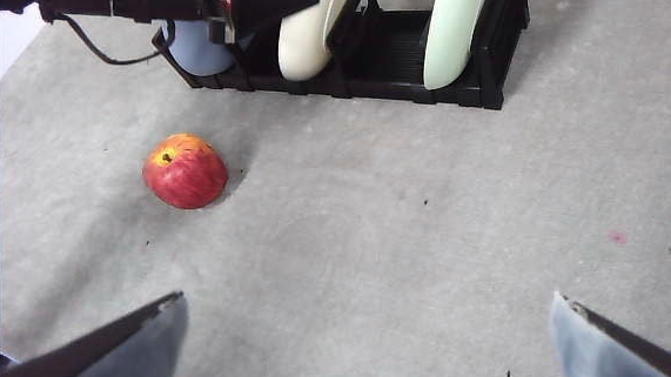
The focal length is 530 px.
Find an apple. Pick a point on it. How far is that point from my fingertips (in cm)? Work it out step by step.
Where the fingertips would meet: at (381, 306), depth ≈ 13.4 cm
Apple: at (182, 170), depth ≈ 51.0 cm
Forward = object depth - fingertip depth = 51.0 - 13.4 = 37.6 cm
Right of the fingertips ≈ -19.1 cm
Down from the fingertips ≈ -5.8 cm
Distance = sqrt(forward^2 + right^2 + down^2) = sqrt(37.6^2 + (-19.1)^2 + (-5.8)^2) = 42.6 cm
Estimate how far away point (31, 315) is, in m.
0.557
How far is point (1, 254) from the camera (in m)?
0.625
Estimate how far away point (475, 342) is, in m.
0.396
